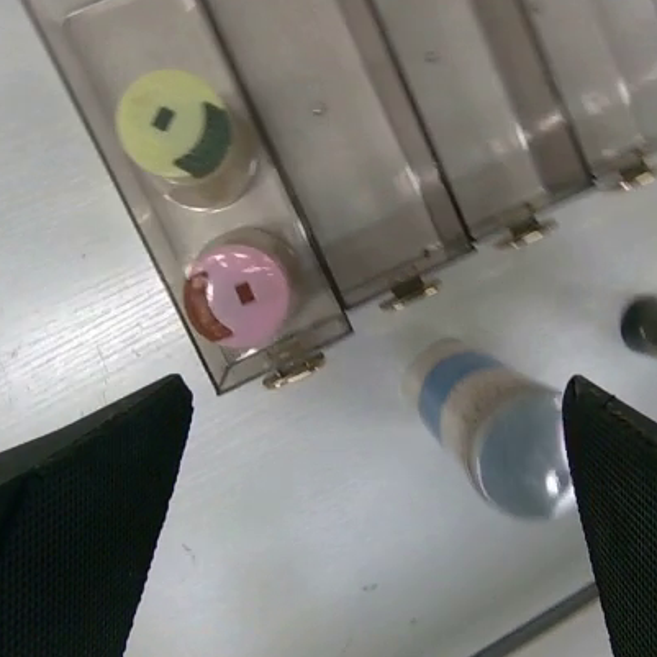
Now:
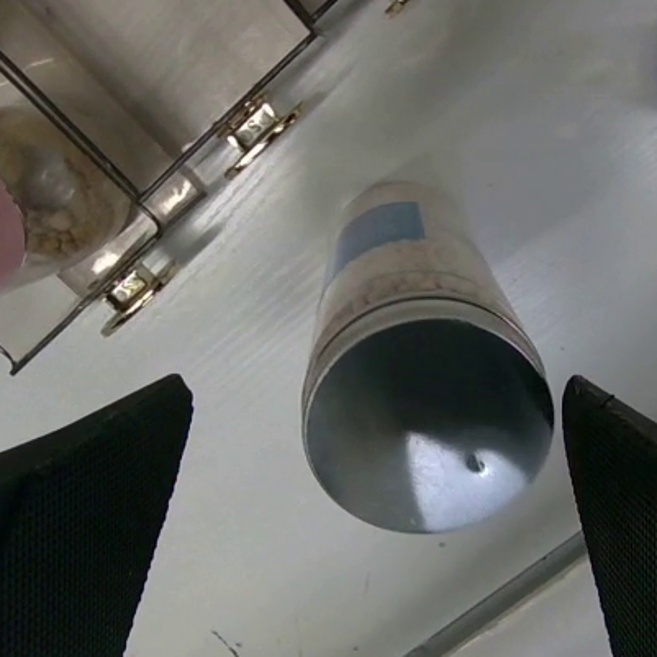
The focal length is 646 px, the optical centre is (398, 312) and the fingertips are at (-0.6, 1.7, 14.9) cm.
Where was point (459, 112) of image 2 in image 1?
[508, 310]
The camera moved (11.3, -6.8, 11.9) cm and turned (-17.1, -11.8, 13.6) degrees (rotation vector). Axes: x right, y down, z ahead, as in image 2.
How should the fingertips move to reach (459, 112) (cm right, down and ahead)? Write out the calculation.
Match in image 1: (508, 310)
Lens distortion: small
Corrected for the turn = (508, 310) rotated by (17.1, 11.8, -13.6) degrees = (633, 59)
Shift in x = 633 - 459 = 174 px
Pixels from centre = 633 - 398 = 235 px
Depth = (focal length · move right - pixels from centre · move ahead) / shift = (646 · 11.3 - 235 · 11.9) / 174 = (7299.8 - 2796.5) / 174 = 4503.3 / 174 = 25.9 cm
Right of the camera = (x - centre x) · depth / focal length = (459 - 398) · 25.9 / 646 = 2.4 cm
Down from the camera = (y - centre y) · depth / focal length = (112 - 312) · 25.9 / 646 = -8.0 cm
Offset = (right, down, depth) - fingertips = (2.4, -8.0, 25.9) - (-0.6, 1.7, 14.9) = (3.0, -9.7, 11.0) cm
Between the fingers? no
